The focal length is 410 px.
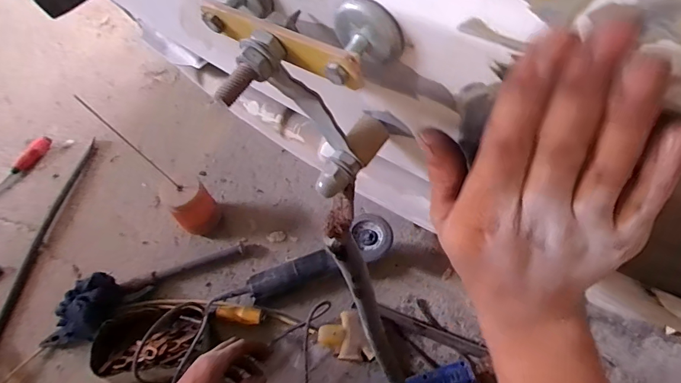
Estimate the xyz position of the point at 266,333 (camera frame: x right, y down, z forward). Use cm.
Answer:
(-13.7, 26.2, 75.6)

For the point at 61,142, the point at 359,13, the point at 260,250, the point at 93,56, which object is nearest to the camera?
the point at 359,13

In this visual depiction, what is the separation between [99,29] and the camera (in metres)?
1.226

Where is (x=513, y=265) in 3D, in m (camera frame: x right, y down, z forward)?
(0.086, 0.037, 0.205)

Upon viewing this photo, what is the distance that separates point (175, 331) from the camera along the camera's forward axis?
2.446 ft

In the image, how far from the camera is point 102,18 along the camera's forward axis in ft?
4.037

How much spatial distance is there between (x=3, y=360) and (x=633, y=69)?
3.232 feet

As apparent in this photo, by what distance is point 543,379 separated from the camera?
0.725 ft

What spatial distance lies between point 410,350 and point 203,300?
40.7 centimetres

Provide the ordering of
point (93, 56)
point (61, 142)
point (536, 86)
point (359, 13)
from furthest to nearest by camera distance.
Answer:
point (93, 56), point (61, 142), point (359, 13), point (536, 86)

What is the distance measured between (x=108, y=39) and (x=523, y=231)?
1413 millimetres

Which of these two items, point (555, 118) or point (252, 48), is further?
point (252, 48)

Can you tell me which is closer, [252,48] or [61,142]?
[252,48]

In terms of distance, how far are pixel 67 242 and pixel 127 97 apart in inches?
16.62

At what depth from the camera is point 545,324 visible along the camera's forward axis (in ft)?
0.722

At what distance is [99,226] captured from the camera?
87.9 centimetres

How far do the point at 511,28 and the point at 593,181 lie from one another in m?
0.068

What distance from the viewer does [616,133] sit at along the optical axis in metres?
0.145

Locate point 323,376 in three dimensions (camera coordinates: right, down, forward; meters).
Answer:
(-0.031, 0.333, 0.739)

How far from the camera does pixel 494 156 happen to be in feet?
0.571

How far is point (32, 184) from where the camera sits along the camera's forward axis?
91.7 cm

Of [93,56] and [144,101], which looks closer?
[144,101]

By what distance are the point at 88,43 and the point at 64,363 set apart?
3.075ft
